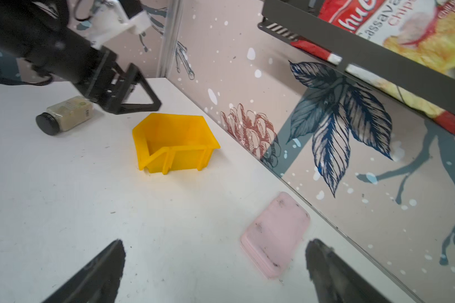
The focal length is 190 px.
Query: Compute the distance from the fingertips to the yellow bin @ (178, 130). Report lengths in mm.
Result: approx. 435 mm
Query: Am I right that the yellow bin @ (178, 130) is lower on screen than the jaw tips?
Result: no
